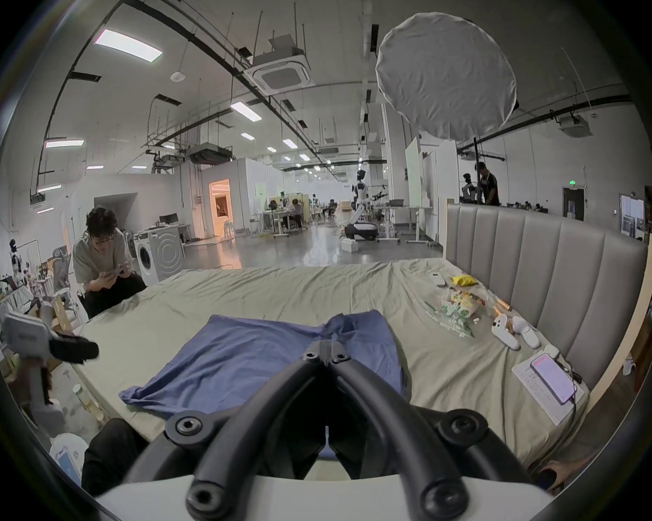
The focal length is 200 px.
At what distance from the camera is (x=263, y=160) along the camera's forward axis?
7.603 meters

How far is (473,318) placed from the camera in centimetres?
52.1

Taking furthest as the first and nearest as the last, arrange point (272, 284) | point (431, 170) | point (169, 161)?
1. point (169, 161)
2. point (431, 170)
3. point (272, 284)

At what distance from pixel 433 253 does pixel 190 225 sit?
8317mm

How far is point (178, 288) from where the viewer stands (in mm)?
979

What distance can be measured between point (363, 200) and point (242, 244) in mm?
3481

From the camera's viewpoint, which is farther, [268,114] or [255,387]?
[268,114]

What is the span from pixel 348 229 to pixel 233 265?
8.022ft

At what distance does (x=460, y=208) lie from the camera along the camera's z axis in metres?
0.892

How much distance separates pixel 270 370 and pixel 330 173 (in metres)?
8.183

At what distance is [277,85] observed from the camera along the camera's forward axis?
8.907 ft

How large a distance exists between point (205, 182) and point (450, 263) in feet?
29.187

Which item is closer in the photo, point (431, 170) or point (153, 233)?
point (153, 233)

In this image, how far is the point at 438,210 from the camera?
314.5 cm

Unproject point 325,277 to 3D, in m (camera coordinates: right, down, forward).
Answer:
(-0.005, 0.090, 1.033)

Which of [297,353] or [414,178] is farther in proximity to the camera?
[414,178]

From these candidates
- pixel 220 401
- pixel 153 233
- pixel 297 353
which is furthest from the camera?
pixel 153 233

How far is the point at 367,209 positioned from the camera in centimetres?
451.4

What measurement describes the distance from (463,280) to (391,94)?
1176mm

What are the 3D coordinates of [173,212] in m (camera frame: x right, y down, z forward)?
(-6.267, -1.939, 6.493)

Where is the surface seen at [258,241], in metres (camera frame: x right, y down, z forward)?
(-1.933, -0.551, 5.533)

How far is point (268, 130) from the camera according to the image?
6916 millimetres

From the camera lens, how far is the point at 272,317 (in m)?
0.682
